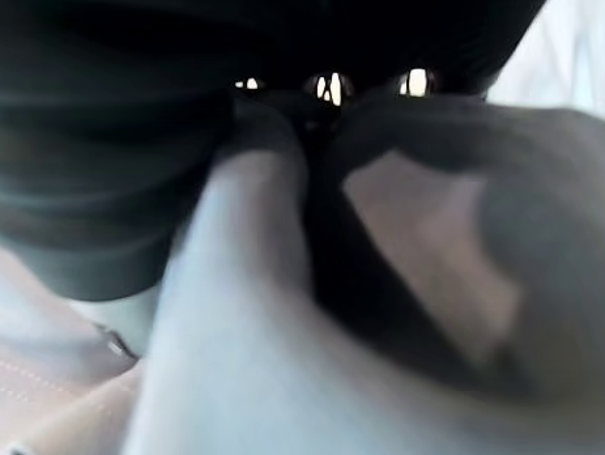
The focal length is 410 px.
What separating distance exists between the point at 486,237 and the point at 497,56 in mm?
37

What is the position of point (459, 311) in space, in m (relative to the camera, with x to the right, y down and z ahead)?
(0.025, 0.014, 0.066)

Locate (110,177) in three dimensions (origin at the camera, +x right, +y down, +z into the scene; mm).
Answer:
(-30, -8, 66)

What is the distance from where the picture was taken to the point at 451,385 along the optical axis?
6.0 cm

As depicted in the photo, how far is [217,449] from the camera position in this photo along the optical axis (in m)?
0.053

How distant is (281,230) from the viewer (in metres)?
0.068

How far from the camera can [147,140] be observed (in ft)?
0.217

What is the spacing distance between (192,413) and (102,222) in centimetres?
3.7

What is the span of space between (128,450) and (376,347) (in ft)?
0.142

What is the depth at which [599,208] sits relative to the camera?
7.2cm

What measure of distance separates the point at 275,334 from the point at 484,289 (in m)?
0.035

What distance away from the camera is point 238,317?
0.062 meters

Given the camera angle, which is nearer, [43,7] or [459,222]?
[43,7]

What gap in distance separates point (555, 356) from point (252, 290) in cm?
4.7

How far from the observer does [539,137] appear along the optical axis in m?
0.081

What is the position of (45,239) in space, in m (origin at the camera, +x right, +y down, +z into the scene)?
(-0.046, 0.002, 0.074)

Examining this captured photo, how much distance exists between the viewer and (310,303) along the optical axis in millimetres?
63

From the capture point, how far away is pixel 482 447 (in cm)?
5.1

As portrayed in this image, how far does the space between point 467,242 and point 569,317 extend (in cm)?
1.9
